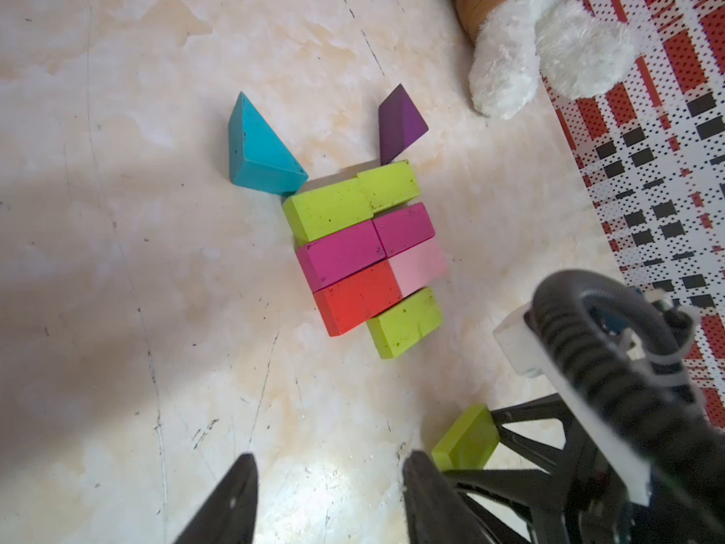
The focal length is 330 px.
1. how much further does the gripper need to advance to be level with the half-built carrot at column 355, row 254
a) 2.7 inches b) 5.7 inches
b) 5.7 inches
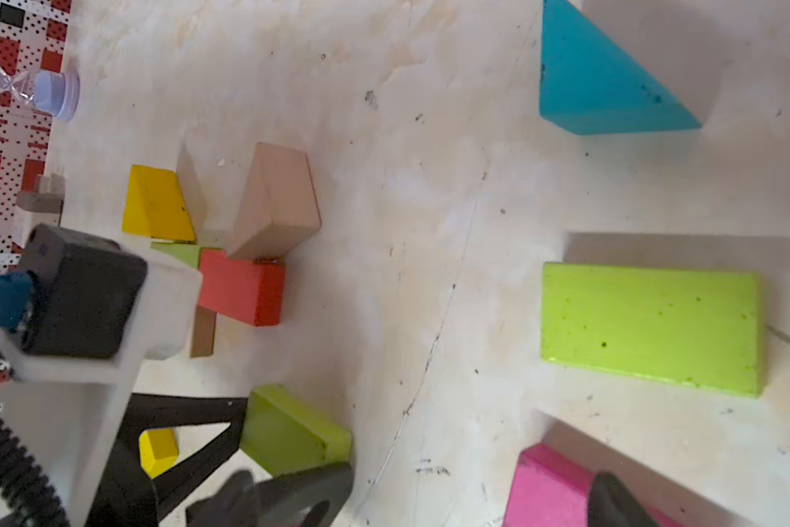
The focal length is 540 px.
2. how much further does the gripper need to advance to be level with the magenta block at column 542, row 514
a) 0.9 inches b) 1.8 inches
b) 1.8 inches
